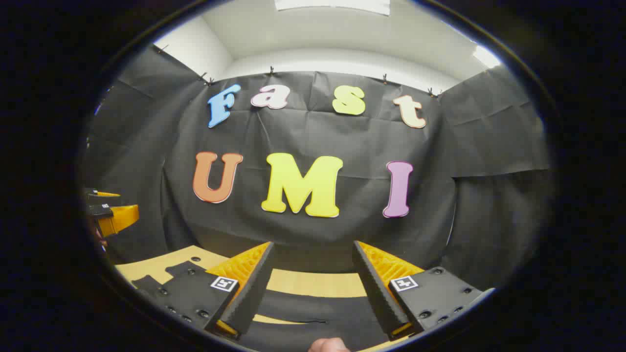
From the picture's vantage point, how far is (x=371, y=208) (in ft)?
2.17

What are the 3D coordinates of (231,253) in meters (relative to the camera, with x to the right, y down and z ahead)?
(-0.421, 0.420, 0.636)

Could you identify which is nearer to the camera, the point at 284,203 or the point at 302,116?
the point at 284,203

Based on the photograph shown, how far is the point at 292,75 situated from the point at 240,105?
434mm

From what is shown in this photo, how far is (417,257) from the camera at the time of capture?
649mm

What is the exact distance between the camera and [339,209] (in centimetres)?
66.4

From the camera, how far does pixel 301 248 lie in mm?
641

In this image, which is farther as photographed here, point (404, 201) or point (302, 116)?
point (302, 116)

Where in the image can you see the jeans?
(313, 312)

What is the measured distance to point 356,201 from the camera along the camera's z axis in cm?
67.0

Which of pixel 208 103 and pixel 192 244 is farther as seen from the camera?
pixel 208 103

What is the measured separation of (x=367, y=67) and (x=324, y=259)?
1.54 meters

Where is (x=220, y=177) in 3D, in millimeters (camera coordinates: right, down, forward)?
(-461, -16, 670)

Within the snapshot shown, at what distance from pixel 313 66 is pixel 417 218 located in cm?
132.7

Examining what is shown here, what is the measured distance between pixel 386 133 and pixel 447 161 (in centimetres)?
47.9

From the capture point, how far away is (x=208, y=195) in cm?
63.9

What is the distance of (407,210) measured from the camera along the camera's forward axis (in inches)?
26.27

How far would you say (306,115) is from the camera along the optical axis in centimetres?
77.0
